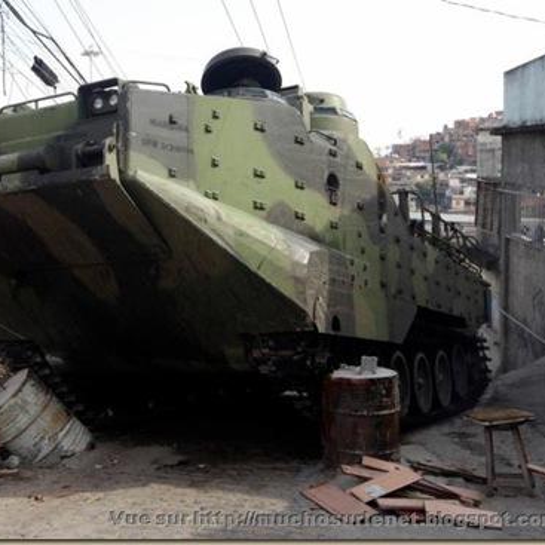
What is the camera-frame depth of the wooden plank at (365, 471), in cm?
711.3
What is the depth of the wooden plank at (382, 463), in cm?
718.8
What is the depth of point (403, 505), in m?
6.352
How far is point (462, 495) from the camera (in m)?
6.566
